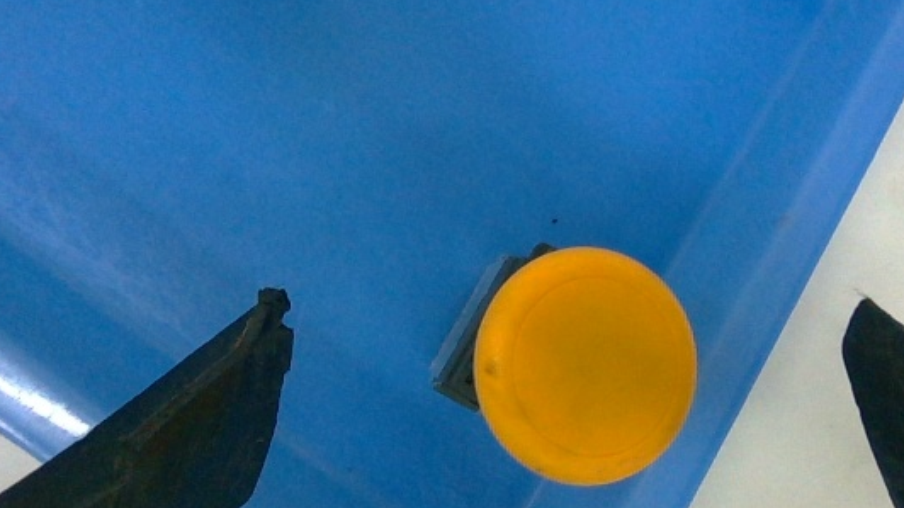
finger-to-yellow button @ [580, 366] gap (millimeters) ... 10
